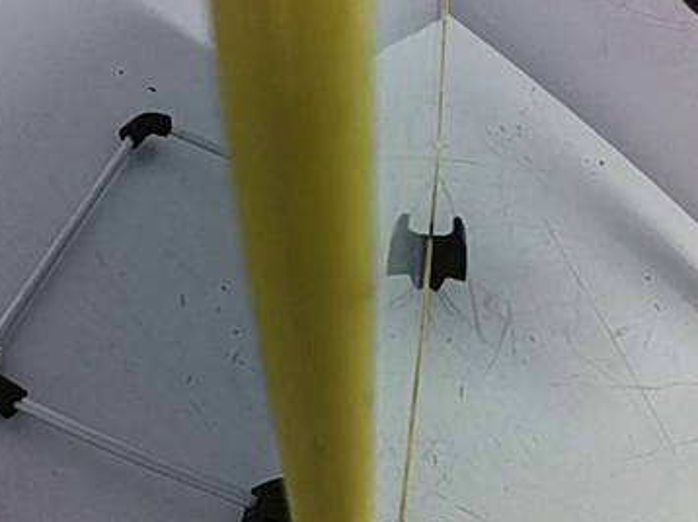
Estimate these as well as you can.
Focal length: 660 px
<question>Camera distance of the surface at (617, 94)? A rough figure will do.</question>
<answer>That's 64 centimetres.</answer>
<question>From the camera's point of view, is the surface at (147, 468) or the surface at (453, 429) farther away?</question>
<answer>The more distant is the surface at (453, 429).</answer>
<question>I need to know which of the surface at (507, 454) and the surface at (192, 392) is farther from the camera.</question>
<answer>The surface at (507, 454) lies farther out.</answer>
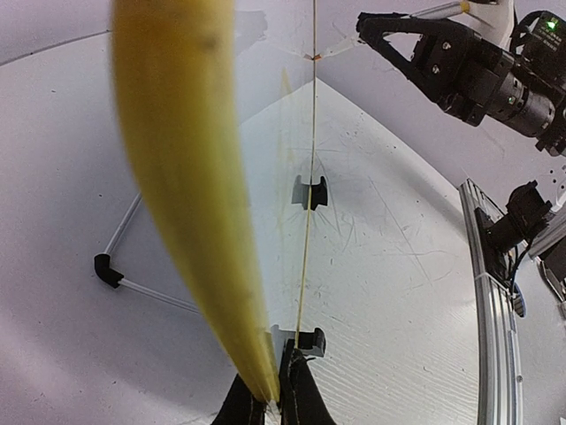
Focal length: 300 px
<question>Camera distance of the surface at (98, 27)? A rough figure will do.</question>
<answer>That's 39 centimetres.</answer>
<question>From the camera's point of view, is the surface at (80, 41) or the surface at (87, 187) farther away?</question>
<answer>The more distant is the surface at (80, 41).</answer>
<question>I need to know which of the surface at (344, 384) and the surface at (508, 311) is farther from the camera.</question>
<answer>The surface at (508, 311) lies farther out.</answer>
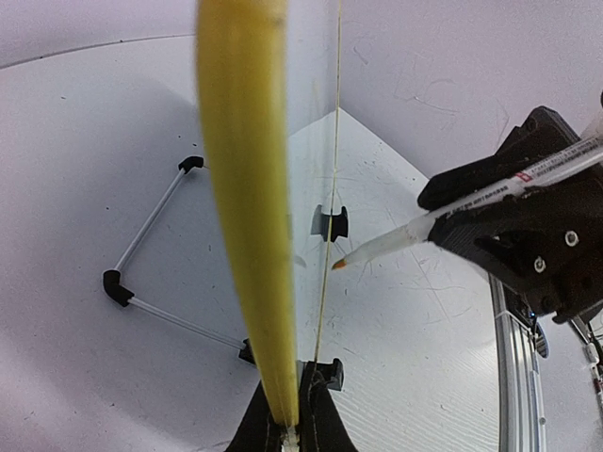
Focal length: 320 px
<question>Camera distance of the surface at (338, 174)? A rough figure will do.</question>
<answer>That's 44 centimetres.</answer>
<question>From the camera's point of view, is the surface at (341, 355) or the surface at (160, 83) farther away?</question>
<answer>The more distant is the surface at (160, 83).</answer>
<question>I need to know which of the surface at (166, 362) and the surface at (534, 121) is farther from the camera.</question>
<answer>The surface at (166, 362) lies farther out.</answer>
